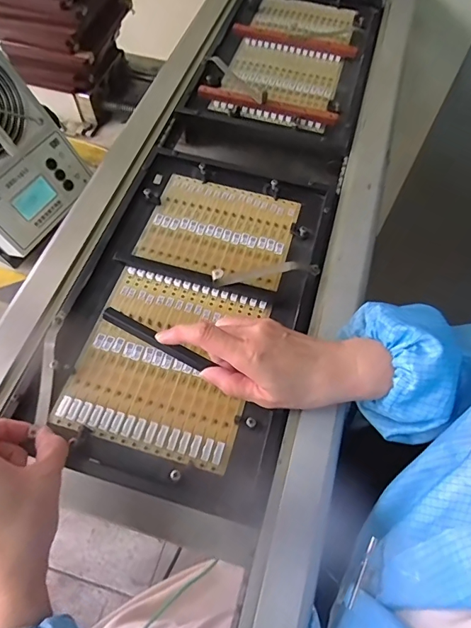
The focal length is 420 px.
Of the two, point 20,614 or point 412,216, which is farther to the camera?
point 412,216

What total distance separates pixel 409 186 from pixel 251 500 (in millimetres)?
1758

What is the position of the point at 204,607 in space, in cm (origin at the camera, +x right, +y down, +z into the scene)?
(-4.4, 42.0, 60.3)

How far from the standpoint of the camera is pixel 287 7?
2.247 feet

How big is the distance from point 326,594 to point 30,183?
1.792 ft

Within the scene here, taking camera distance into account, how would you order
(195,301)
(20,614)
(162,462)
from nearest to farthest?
(20,614) → (162,462) → (195,301)

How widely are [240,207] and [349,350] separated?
227 millimetres

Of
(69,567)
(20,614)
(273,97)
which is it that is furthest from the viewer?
(69,567)

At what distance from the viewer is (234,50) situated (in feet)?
2.070

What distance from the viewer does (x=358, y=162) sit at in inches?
20.33

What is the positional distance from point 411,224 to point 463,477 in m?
1.830

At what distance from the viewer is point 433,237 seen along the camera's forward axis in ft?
6.217

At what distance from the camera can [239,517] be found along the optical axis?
0.336m

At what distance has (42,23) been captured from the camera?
0.566m

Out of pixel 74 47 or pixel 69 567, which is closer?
pixel 74 47

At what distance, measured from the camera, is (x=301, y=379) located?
32.4cm

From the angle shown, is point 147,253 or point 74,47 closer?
point 147,253

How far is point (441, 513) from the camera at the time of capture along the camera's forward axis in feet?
0.852

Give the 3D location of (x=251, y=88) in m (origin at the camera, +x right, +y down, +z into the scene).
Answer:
(0.023, -0.317, 0.584)

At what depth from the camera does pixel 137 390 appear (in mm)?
381

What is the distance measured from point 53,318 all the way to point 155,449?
0.158 meters

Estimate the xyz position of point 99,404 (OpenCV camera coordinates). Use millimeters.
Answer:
(-120, 80, 373)

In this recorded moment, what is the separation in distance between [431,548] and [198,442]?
0.614 ft
